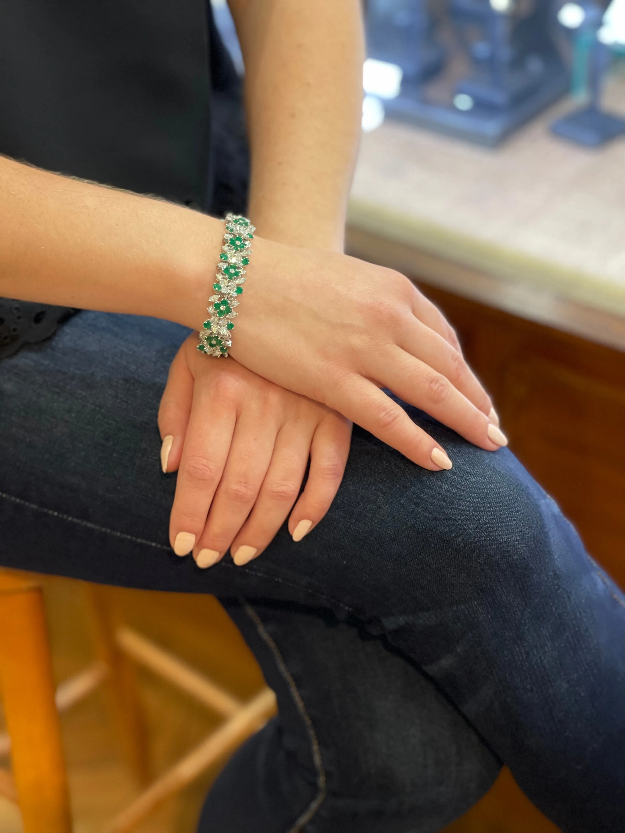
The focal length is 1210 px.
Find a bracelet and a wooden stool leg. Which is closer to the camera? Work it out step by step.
Bracelet: at (227, 286), depth ≈ 54.9 cm
Wooden stool leg: at (120, 681), depth ≈ 92.8 cm
Compare the depths: 54.9 < 92.8
Closer to the camera: bracelet
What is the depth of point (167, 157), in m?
0.639
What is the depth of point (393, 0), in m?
0.991
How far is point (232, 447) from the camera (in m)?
0.554
